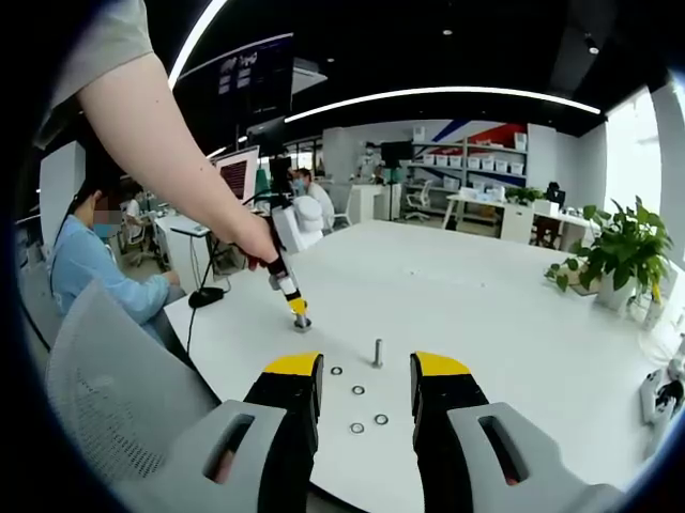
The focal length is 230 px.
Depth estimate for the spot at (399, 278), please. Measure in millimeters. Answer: Approximately 641 mm.
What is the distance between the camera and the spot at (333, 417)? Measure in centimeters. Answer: It's 24.7 cm away.
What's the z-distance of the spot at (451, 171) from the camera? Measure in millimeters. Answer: I'd say 4861 mm.
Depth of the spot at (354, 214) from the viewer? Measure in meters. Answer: The depth is 3.675 m.
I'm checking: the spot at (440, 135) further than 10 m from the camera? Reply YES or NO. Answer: NO
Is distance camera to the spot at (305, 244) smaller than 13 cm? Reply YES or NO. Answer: NO
